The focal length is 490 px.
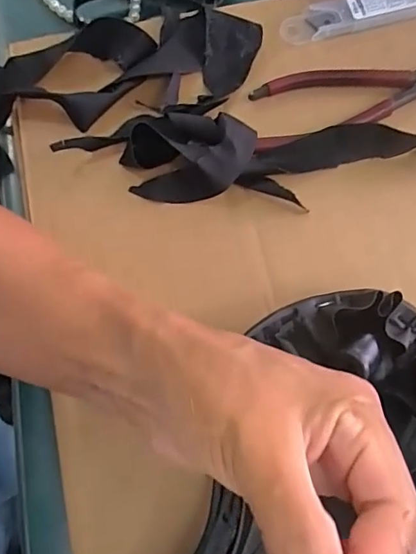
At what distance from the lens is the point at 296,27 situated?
13.19 inches

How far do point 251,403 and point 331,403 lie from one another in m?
0.029

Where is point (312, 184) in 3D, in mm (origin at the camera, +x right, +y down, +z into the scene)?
(66, -59, 303)

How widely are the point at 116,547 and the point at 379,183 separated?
251mm

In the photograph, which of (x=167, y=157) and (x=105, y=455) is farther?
(x=167, y=157)

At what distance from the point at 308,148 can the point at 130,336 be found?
6.89 inches

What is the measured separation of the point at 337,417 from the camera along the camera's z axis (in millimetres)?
165

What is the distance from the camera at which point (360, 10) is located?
32.2 centimetres

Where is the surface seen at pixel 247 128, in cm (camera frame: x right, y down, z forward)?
(2.5, -9.3, 30.2)

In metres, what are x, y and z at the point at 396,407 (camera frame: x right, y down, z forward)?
(0.088, 0.060, 0.223)

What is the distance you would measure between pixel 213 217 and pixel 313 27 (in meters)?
0.159

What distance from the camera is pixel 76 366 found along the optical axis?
0.204m

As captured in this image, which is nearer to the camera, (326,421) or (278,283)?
(326,421)

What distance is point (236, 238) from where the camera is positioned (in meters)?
0.289

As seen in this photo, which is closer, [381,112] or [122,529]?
[122,529]

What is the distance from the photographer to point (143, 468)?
0.850 feet

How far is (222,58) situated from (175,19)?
0.146 ft

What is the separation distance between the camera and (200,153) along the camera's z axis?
288mm

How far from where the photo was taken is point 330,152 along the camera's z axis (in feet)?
0.989

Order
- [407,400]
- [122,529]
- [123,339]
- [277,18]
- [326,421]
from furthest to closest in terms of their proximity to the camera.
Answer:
[277,18]
[122,529]
[407,400]
[123,339]
[326,421]

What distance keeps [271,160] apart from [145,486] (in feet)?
0.645

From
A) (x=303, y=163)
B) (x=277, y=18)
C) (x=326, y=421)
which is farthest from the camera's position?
(x=277, y=18)

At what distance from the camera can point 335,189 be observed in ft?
0.990
